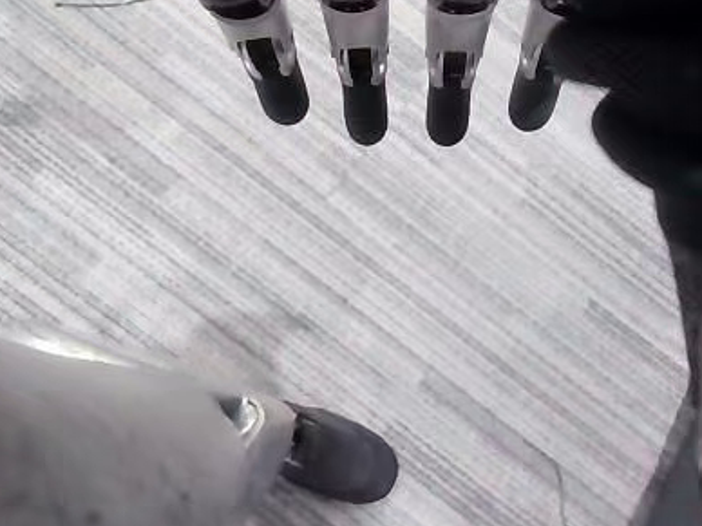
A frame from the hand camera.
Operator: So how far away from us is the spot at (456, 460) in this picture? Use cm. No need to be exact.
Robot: 55 cm
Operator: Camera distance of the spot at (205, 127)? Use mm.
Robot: 631 mm
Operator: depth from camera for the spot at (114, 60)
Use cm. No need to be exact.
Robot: 64 cm
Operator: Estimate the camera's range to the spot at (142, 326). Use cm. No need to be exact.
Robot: 56 cm
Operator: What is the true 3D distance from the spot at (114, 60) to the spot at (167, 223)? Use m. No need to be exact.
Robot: 0.20 m
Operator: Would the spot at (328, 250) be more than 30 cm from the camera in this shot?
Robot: Yes
